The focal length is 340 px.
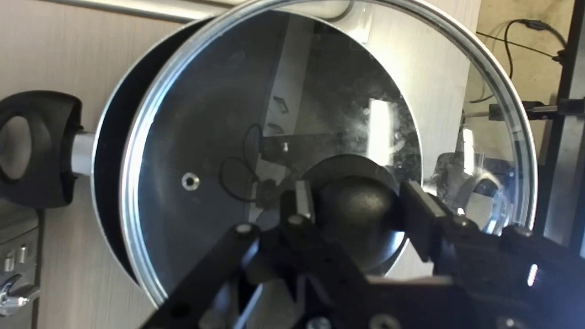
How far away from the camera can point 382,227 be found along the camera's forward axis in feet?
0.513

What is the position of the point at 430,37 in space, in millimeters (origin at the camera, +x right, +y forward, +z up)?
(148, 364, 140)

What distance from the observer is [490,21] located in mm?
1339

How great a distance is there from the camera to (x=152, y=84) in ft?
0.634

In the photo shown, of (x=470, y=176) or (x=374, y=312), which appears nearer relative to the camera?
(x=374, y=312)

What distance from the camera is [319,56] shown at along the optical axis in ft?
0.659

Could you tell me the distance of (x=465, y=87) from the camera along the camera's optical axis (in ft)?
1.223

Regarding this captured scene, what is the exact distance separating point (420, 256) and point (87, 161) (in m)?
0.226

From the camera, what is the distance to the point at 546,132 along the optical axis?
0.453 metres

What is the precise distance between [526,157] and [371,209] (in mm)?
124

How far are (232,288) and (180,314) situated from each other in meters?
0.016

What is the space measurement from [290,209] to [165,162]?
101mm

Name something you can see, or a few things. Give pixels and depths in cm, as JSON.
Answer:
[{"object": "pot", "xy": [120, 114], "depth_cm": 24.3}, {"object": "knob", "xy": [361, 214], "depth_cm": 15.5}, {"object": "lid", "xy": [205, 220], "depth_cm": 20.7}]

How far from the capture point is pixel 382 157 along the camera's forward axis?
8.22 inches

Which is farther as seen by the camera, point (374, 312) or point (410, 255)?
point (410, 255)

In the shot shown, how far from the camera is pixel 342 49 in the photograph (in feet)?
0.660

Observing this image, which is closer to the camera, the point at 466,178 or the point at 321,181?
the point at 321,181

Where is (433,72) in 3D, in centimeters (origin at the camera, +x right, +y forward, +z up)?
(15.4, 36.8, 10.2)
